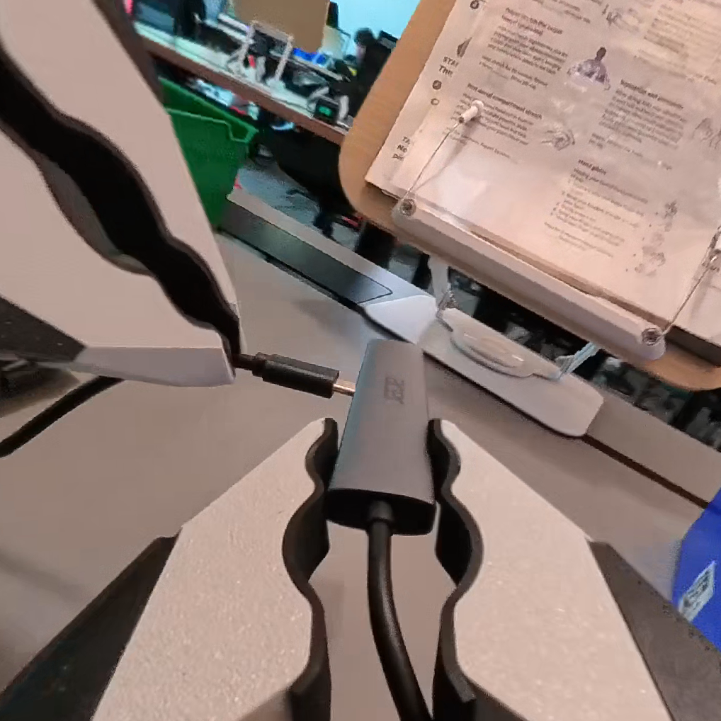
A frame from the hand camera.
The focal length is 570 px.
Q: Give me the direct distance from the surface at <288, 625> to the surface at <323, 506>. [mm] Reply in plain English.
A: Approximately 35 millimeters.
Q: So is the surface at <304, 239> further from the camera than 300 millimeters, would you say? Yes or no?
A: yes
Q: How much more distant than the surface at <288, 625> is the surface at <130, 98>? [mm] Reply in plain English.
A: 58 millimeters behind.
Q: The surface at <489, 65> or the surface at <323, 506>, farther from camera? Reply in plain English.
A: Farther: the surface at <489, 65>
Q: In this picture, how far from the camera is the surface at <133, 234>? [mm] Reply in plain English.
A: Its depth is about 138 millimeters.
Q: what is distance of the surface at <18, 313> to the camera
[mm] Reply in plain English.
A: About 101 millimeters from the camera.
